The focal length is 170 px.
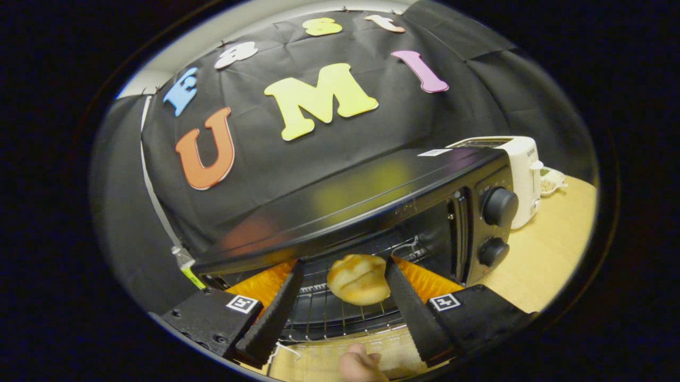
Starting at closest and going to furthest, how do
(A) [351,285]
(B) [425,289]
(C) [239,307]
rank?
(C) [239,307]
(B) [425,289]
(A) [351,285]

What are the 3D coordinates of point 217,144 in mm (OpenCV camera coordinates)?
(-456, -221, 476)

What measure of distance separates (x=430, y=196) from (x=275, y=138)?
0.529 meters

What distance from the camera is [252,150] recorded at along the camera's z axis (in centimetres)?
49.0

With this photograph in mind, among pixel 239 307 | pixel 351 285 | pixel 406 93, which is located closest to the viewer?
pixel 239 307

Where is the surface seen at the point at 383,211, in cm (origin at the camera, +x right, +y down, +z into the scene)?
(2.1, 0.8, 9.1)

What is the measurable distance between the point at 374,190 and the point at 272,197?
0.444m

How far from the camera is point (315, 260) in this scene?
309 millimetres

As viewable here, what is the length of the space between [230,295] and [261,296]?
2.0 centimetres

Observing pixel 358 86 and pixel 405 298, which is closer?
pixel 405 298

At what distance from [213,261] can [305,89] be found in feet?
2.079

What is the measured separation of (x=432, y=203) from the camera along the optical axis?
93 millimetres

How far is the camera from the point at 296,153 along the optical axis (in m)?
0.499

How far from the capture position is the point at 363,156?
0.502m

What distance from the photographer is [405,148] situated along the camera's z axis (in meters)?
0.504

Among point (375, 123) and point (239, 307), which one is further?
point (375, 123)

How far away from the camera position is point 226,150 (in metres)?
0.481

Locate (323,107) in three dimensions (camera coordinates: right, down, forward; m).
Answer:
(-0.068, -0.338, 0.495)

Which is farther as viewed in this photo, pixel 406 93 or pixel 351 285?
pixel 406 93

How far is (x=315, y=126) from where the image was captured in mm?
497

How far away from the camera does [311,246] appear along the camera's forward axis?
94mm

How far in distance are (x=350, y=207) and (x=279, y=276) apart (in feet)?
0.261
